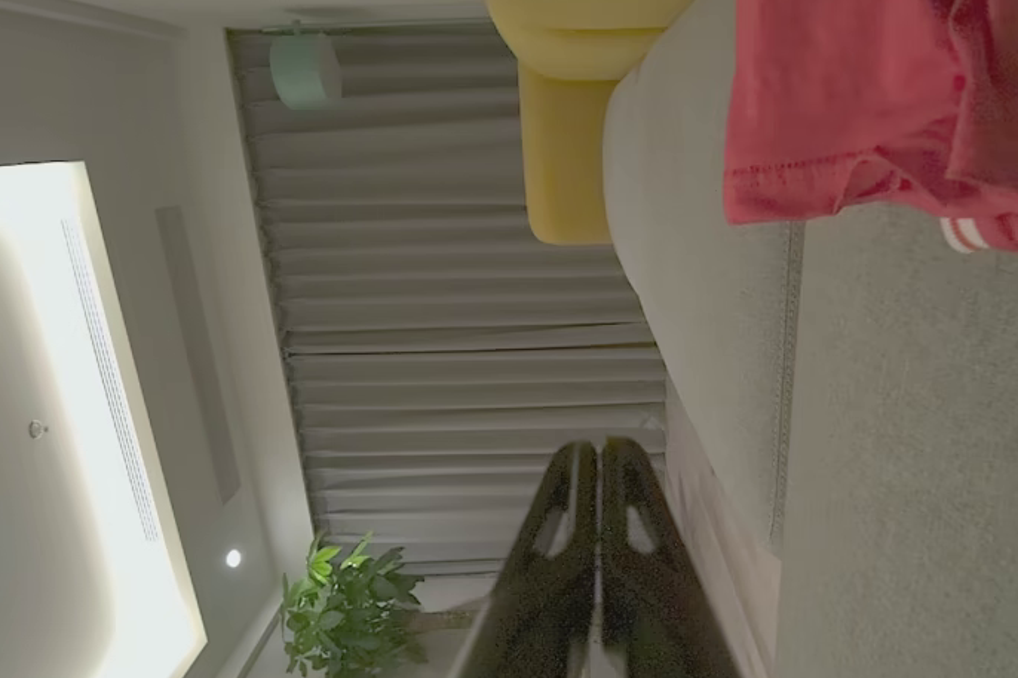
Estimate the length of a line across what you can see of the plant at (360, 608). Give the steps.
Actual span ≈ 72.1 cm
Edge pixels: (287, 668), (405, 572)
Span in pixels = sqrt((405 - 287)^2 + (668 - 572)^2) = 152 px
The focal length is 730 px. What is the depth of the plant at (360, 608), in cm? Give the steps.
Depth = focal length * actual span / span in pixels = 730 * 72.1 / 152 = 346.3 cm
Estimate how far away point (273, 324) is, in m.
3.766
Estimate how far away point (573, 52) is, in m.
1.707
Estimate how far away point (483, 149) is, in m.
3.556
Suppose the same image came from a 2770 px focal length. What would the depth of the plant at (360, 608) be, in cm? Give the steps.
Depth = focal length * actual span / span in pixels = 2770 * 72.1 / 152 = 1313.9 cm
